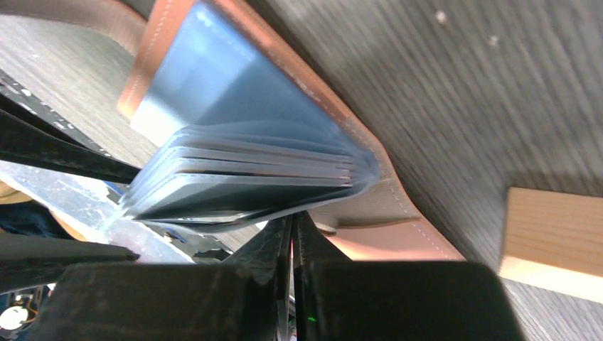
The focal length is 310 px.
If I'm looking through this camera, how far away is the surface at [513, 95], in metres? 0.068 m
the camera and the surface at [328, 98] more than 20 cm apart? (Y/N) N
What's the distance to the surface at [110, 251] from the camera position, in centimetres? 11.5 cm
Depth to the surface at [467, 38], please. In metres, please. 0.064 m
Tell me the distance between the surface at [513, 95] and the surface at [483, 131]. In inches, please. 0.5 in
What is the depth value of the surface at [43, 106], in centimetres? 20.6 cm
